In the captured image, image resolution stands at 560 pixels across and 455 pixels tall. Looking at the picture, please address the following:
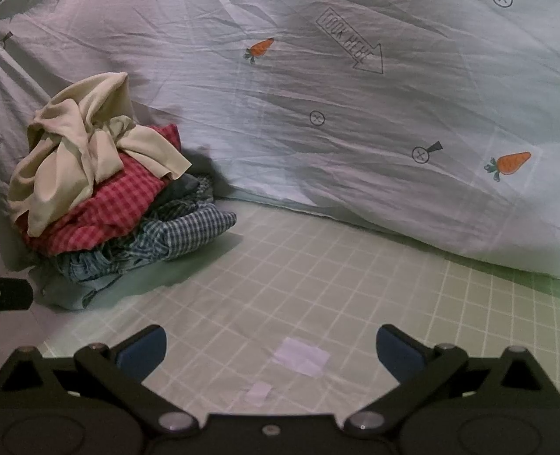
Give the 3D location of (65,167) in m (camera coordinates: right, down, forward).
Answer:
(-0.286, -0.082, 0.351)

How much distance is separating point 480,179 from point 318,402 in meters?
0.364

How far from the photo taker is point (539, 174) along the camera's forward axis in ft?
1.065

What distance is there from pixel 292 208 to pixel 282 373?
0.365 meters

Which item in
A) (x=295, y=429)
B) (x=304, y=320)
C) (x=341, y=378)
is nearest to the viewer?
(x=295, y=429)

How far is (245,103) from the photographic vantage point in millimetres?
587

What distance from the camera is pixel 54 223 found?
0.368 m

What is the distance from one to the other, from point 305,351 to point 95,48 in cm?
69.7

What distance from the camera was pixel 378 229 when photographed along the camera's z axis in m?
0.530

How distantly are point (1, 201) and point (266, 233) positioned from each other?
538 mm

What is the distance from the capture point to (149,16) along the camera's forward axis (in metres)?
0.538

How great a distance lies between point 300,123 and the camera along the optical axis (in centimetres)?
54.7

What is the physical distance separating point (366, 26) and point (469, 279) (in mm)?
402

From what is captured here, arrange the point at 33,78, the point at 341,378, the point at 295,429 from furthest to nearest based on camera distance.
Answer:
the point at 33,78 → the point at 341,378 → the point at 295,429

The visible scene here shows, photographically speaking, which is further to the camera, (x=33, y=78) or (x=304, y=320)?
(x=33, y=78)

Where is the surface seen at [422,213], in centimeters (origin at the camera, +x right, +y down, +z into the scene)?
(22.1, -2.2, 46.0)

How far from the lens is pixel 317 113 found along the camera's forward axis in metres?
0.521

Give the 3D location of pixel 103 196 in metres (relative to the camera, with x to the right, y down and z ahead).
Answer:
(-0.236, -0.042, 0.381)

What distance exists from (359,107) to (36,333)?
61.7cm

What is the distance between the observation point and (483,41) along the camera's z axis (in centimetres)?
30.1

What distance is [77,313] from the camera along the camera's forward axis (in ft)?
1.312

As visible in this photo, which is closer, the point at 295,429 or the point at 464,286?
the point at 295,429

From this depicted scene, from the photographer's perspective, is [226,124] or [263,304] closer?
[263,304]
